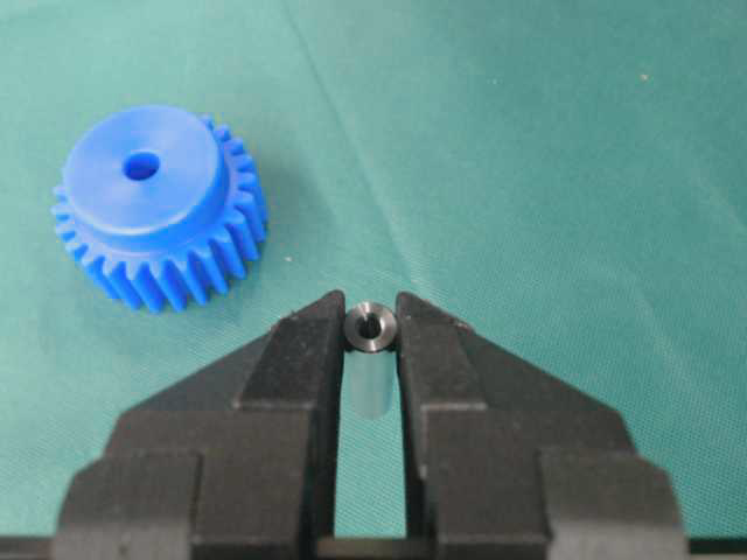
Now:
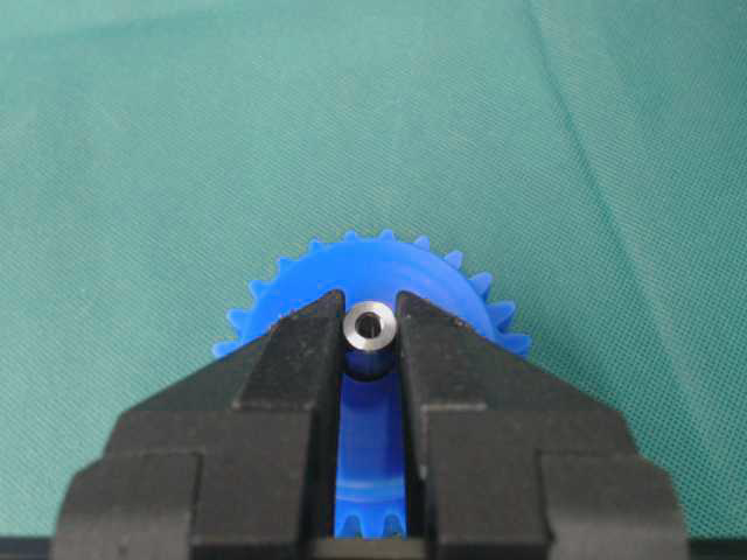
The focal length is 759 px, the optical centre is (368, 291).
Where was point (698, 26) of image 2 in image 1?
out of view
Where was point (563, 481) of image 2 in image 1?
on the gripper
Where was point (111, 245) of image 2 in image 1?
out of view
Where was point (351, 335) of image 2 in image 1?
moved
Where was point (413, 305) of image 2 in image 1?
on the gripper
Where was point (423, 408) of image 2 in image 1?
on the gripper
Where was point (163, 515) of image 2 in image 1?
on the gripper
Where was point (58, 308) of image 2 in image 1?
out of view
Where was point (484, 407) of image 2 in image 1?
on the gripper
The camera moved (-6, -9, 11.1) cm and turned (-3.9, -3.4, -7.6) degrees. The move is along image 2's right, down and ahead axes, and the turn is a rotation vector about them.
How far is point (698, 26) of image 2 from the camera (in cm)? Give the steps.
In image 1: out of view, so can't triangulate
Depth: about 26.2 cm
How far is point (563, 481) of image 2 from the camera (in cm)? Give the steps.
In image 1: it moves with the camera, so can't triangulate
Depth: about 8.1 cm
